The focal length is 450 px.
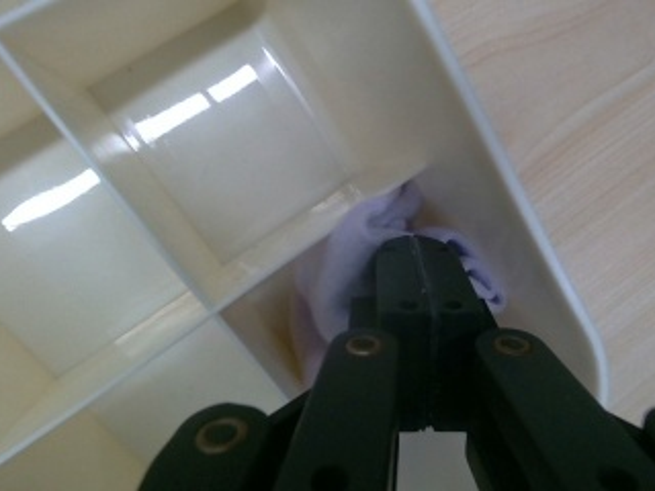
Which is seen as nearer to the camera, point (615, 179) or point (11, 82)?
point (11, 82)

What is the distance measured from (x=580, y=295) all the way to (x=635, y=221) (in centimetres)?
3.9

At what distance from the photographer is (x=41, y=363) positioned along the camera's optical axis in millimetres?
135

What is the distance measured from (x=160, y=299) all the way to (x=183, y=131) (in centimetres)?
5.0

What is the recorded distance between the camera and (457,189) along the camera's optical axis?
9.3 cm

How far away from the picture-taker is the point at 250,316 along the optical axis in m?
0.144

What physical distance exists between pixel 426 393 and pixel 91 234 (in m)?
0.105

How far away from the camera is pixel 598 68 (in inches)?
6.26

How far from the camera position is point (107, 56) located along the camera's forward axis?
0.380 feet

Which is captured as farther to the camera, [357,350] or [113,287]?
[113,287]

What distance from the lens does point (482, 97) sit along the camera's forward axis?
0.152 metres

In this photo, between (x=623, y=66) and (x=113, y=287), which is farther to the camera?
(x=623, y=66)

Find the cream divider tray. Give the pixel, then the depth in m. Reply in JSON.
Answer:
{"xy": [508, 205], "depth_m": 0.077}

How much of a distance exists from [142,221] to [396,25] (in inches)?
2.40

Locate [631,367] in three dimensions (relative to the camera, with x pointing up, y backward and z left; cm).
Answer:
(-5.4, -18.4, -13.5)

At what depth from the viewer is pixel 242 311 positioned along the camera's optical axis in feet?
0.468

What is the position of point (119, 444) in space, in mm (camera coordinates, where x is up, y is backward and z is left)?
(-62, -143, 64)

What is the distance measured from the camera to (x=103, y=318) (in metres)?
0.136
